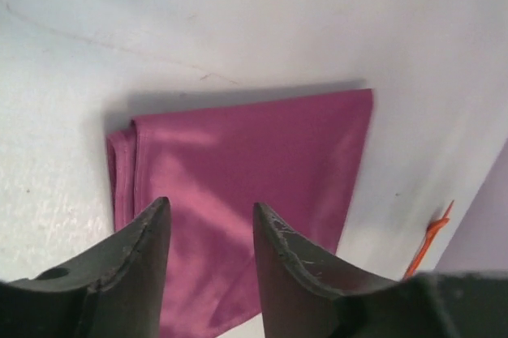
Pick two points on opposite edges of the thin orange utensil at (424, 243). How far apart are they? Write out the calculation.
Actual span ≈ 16.4 cm
Edges: (404, 275), (454, 200)
Apparent span = sqrt((454 - 404)^2 + (275 - 200)^2) = 90 px
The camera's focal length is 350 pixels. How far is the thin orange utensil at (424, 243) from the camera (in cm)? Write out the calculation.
Distance from the camera = focal length * actual span / apparent span = 350 * 16.4 / 90 = 63.8 cm
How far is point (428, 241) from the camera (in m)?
0.62
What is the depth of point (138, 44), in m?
0.19
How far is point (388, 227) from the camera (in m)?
0.51
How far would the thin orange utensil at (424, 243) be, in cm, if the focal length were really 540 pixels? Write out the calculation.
Distance from the camera = focal length * actual span / apparent span = 540 * 16.4 / 90 = 98.4 cm
